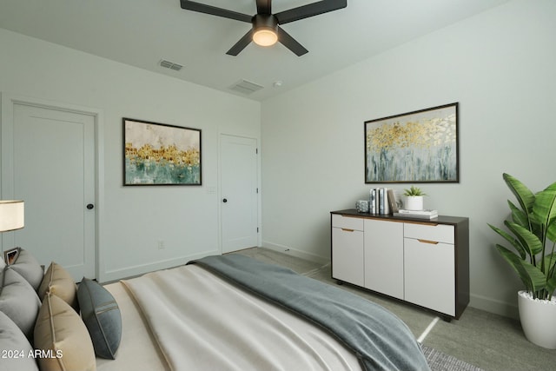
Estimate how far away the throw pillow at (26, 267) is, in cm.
126.6
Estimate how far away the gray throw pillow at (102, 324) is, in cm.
101.1
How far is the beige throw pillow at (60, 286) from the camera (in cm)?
120.8
